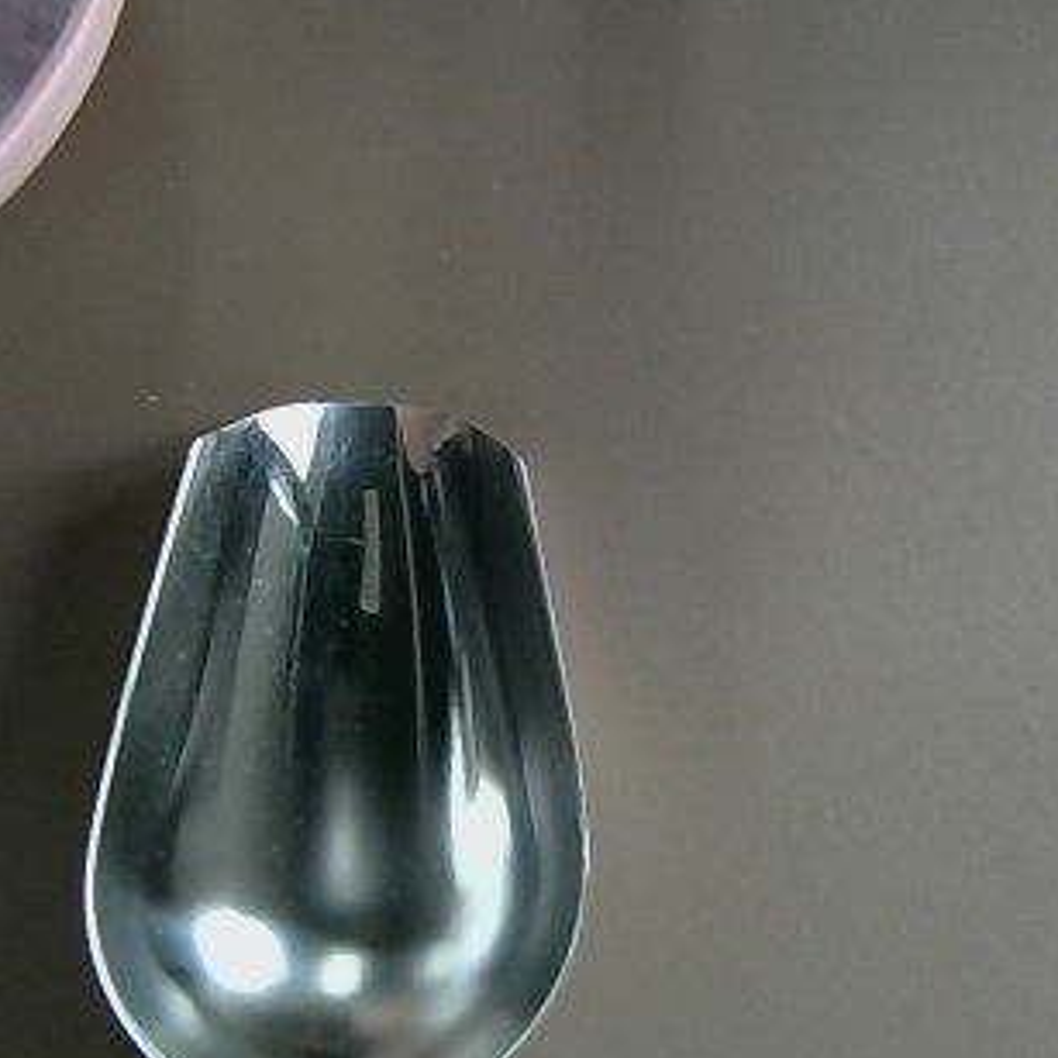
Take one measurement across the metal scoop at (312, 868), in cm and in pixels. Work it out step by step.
Real size ≈ 9.8 cm
Edge pixels: (94, 820), (572, 926)
Size in the image = √((572 - 94)² + (926 - 820)²) = 490 px
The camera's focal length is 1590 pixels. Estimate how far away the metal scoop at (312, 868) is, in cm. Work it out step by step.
Distance from the camera = focal length · real size / size in the image = 1590 · 9.8 / 490 = 31.8 cm
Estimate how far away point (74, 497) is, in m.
0.352
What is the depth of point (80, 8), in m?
0.258
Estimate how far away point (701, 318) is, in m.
0.366
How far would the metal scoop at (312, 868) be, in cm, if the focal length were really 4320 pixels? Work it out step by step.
Distance from the camera = focal length · real size / size in the image = 4320 · 9.8 / 490 = 86.4 cm
